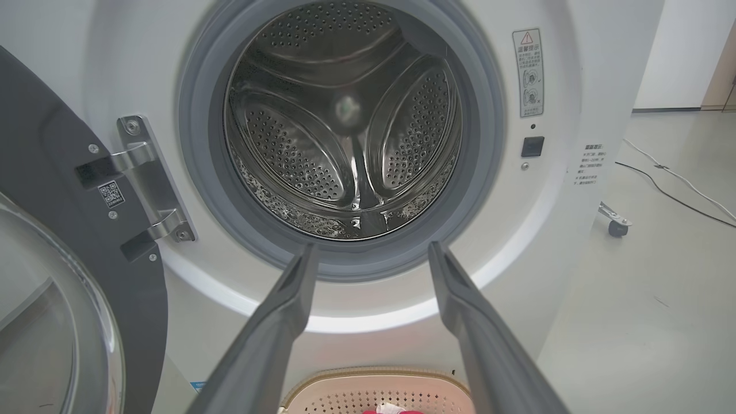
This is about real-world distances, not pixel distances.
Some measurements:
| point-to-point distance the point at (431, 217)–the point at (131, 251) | 12.6 in |
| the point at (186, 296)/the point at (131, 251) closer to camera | the point at (131, 251) |
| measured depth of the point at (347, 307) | 15.6 in |
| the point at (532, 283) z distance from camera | 14.9 in |
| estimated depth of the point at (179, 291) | 13.7 in |
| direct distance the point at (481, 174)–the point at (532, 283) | 7.2 in |
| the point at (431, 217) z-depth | 13.9 in |
